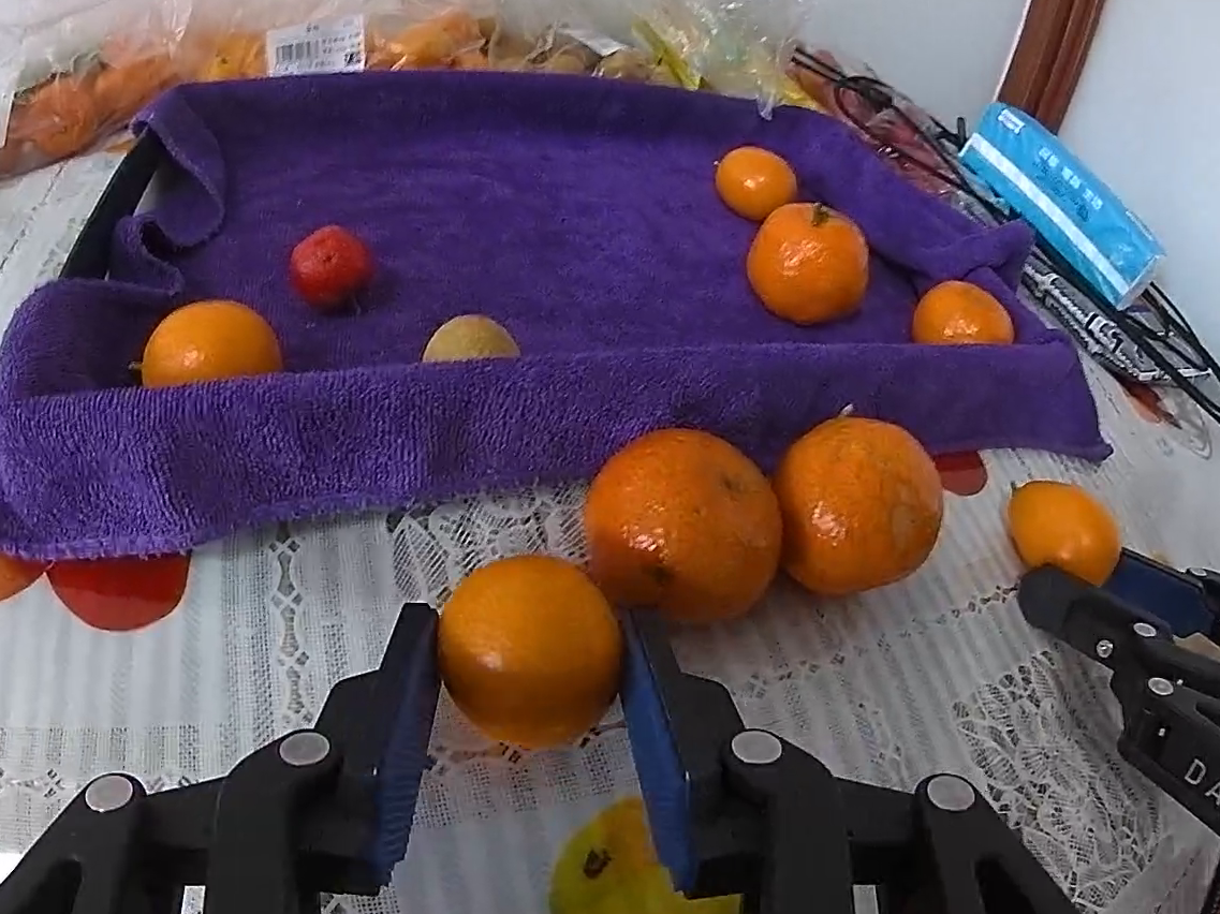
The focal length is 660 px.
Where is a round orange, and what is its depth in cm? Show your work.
Position in the image: (685, 521)
Opposite edges: (682, 429), (682, 620)
Apparent size = 620 − 429 = 191 px
Actual size ≈ 3.8 cm
Depth = focal length × actual size / apparent size = 660 × 3.8 / 191 = 13.1 cm
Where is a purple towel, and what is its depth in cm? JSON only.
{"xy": [559, 211], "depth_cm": 24.1}
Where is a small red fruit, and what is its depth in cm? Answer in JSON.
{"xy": [326, 264], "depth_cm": 17.0}
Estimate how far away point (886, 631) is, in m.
0.144
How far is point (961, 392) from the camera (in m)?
0.171
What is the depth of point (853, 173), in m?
0.275
